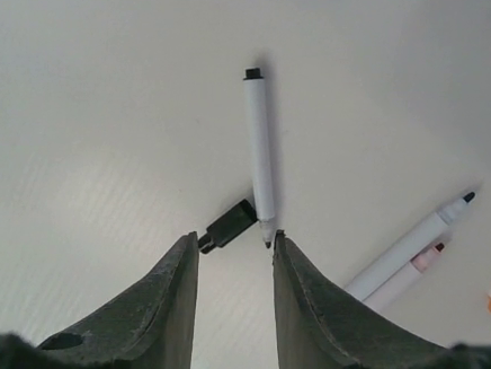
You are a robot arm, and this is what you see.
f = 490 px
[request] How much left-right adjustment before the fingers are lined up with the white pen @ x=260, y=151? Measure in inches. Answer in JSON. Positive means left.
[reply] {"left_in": -0.4}
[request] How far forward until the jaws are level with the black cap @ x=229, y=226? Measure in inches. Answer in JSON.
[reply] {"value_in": 2.2}
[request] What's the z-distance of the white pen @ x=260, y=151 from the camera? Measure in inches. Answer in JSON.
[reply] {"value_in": 9.1}
